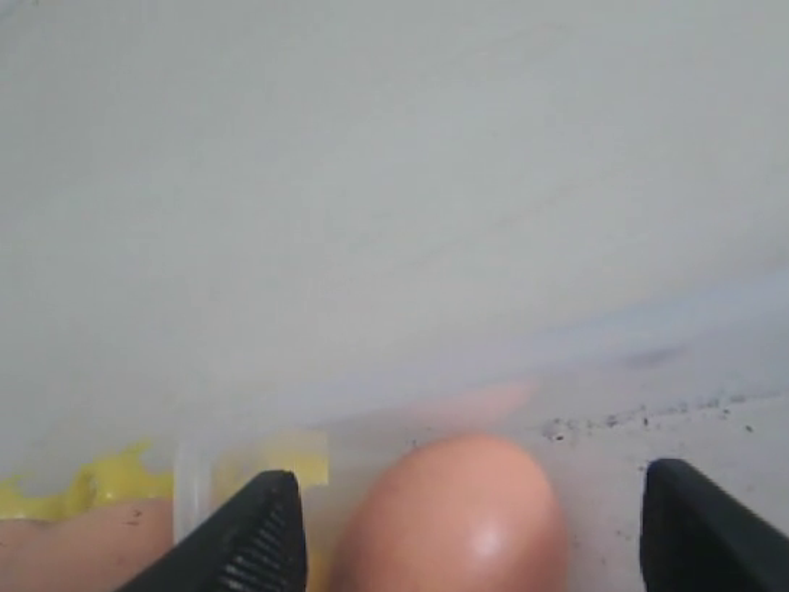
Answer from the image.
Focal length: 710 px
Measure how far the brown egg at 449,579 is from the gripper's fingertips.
Something like 0.011 m.
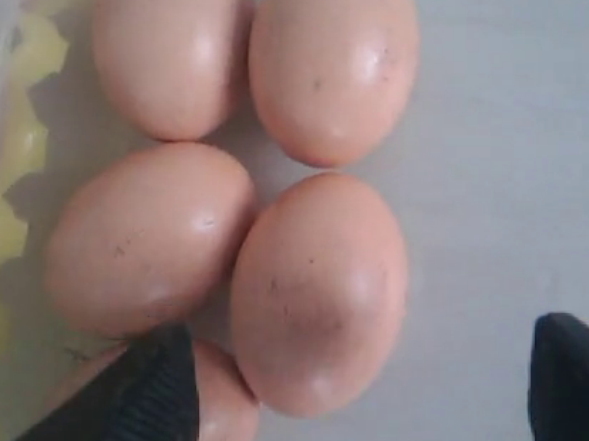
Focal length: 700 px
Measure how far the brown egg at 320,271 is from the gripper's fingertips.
Something like 0.039 m.
